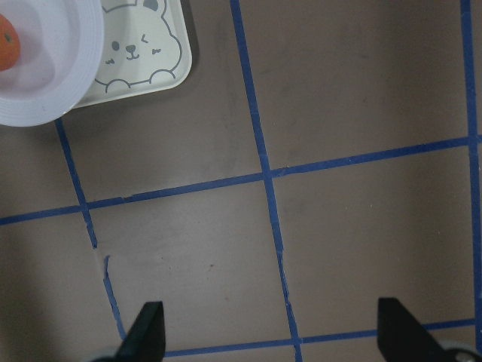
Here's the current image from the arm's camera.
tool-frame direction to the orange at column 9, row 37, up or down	up
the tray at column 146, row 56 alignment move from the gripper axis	left: 12.3 centimeters and up: 17.3 centimeters
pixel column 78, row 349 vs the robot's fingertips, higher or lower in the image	lower
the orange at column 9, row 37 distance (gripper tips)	40.9 centimeters
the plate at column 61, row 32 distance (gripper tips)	40.2 centimeters
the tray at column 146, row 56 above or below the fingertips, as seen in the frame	above
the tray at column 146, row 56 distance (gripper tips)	33.8 centimeters
